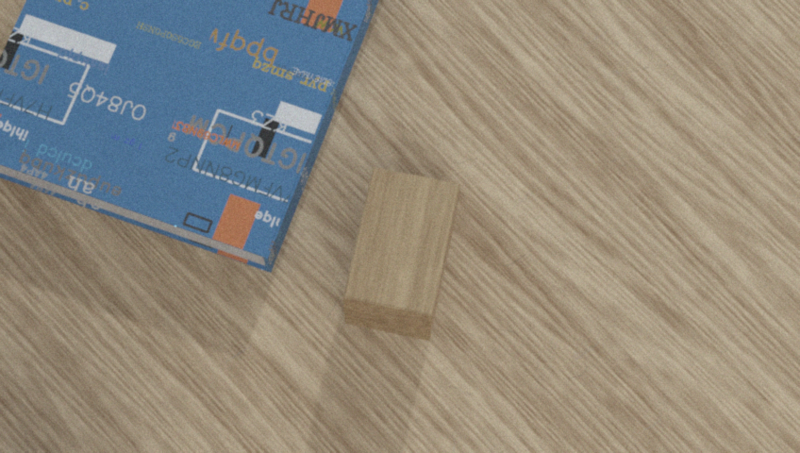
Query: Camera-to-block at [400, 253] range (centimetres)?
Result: Approx. 74.9 centimeters.
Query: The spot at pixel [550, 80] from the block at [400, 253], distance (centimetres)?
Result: Approx. 13.0 centimeters.
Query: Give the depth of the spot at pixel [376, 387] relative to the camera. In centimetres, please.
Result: Approx. 77.9 centimeters.
